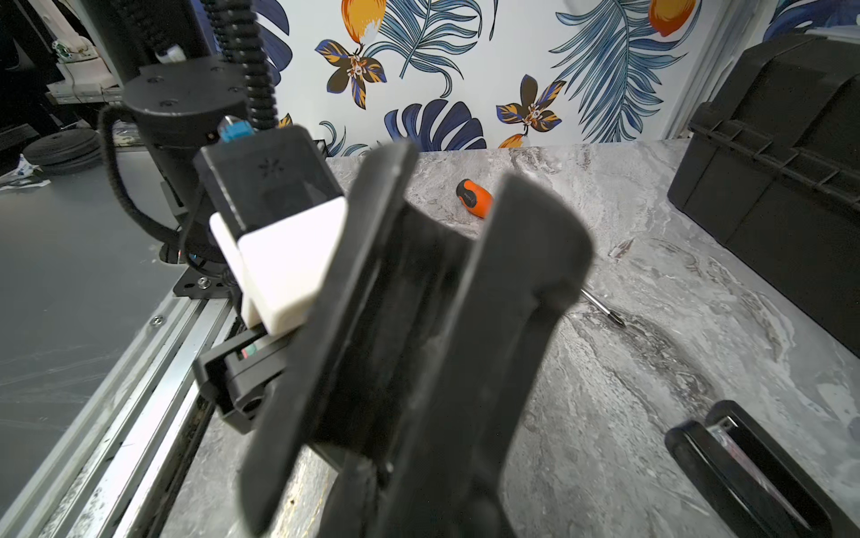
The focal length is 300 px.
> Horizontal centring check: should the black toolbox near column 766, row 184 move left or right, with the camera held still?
Left.
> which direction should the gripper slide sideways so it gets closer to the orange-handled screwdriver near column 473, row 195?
Right.
